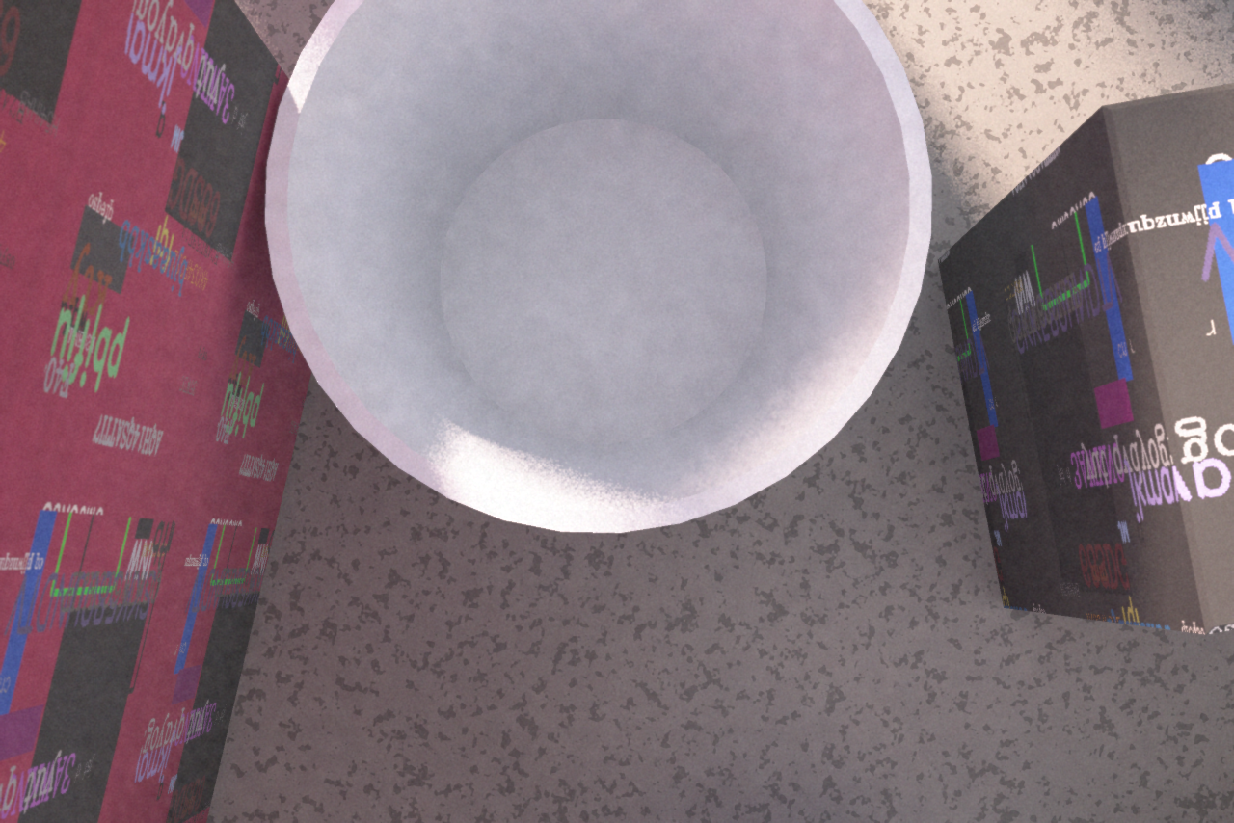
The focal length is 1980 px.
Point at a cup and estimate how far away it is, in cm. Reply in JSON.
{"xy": [598, 242], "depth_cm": 34.9}
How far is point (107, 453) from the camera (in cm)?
22.8
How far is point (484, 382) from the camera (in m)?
0.347
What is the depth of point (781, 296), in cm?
33.7
